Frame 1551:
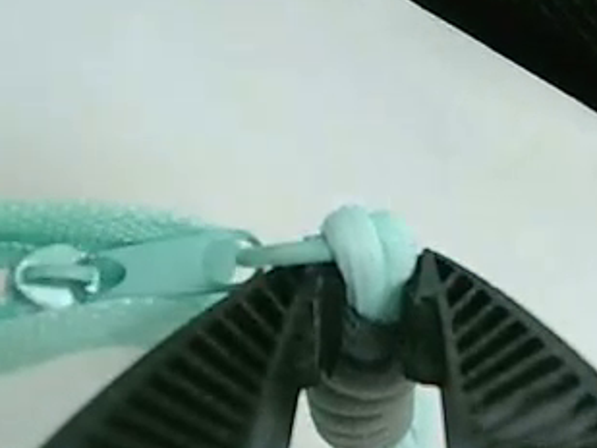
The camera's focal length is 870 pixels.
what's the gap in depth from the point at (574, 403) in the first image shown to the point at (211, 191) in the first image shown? About 286 millimetres
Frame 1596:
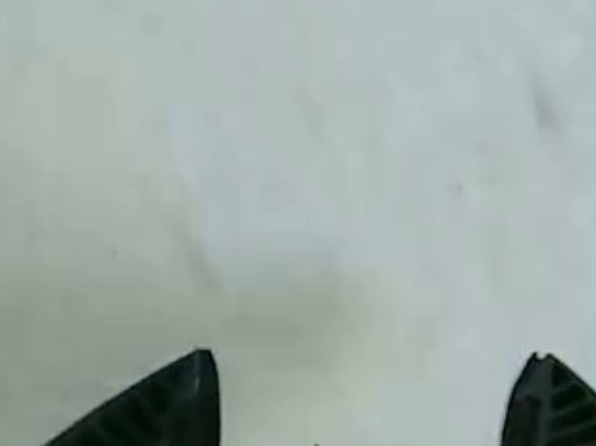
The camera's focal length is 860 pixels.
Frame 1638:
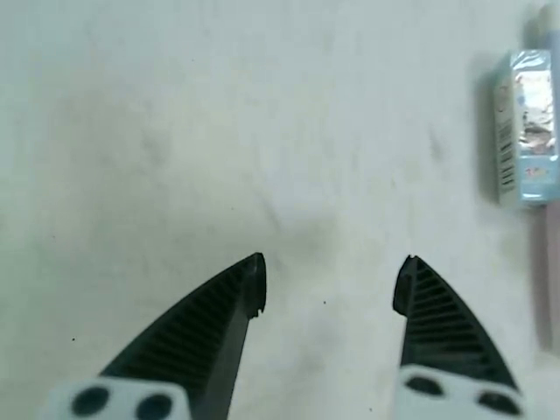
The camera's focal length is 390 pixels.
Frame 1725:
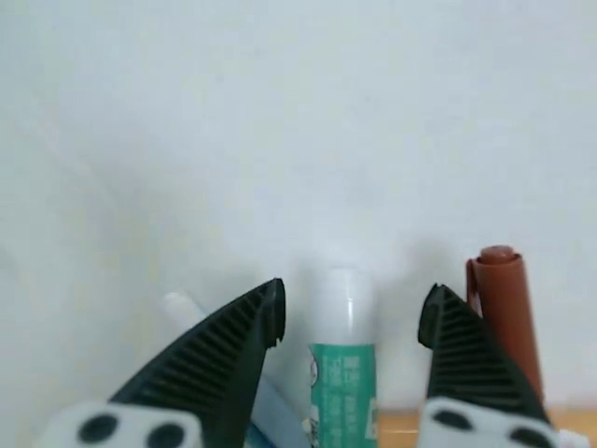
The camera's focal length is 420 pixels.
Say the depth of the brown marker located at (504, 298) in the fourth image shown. About 110 millimetres
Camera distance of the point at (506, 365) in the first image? About 102 millimetres
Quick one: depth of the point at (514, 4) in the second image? About 188 millimetres
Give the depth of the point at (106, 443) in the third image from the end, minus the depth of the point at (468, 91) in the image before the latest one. -73 millimetres
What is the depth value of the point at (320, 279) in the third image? About 176 millimetres
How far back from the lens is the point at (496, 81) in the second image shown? About 186 millimetres
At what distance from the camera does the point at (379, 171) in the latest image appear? About 145 millimetres
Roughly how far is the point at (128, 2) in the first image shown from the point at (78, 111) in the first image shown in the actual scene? About 73 millimetres
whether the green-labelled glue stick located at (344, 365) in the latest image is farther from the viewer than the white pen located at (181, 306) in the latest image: No
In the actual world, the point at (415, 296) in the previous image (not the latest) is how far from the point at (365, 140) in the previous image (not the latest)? About 94 millimetres
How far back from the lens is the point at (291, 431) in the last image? About 152 millimetres
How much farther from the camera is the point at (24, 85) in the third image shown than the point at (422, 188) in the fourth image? 53 millimetres
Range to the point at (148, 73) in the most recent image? About 161 millimetres
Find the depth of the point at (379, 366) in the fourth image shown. About 150 millimetres
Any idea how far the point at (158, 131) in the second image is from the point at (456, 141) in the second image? About 64 millimetres
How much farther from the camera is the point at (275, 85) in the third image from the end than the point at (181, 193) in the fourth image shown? 28 millimetres
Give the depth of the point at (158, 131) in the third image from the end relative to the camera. About 188 millimetres
